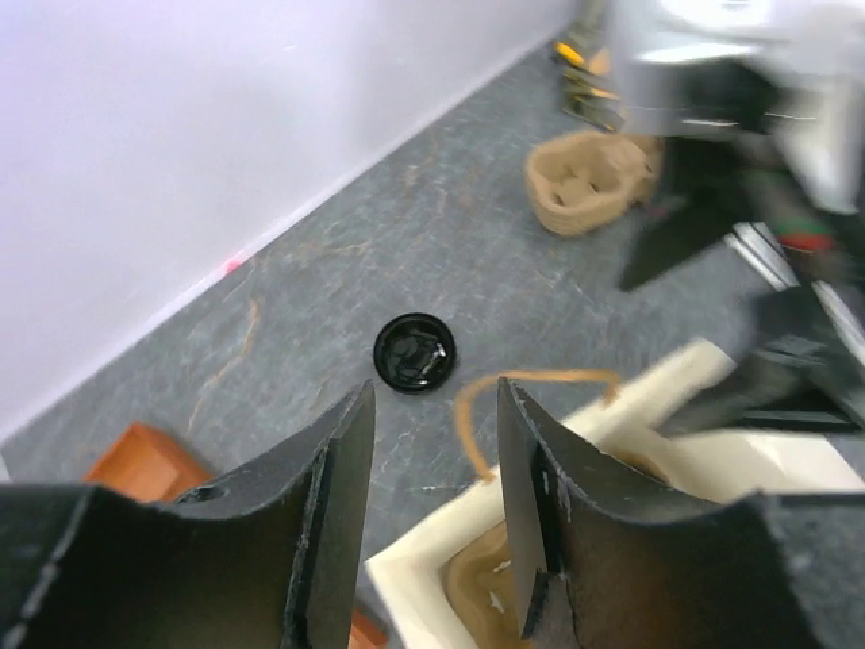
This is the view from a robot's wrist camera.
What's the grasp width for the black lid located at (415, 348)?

approx. 89mm

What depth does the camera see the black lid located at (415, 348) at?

approx. 590mm

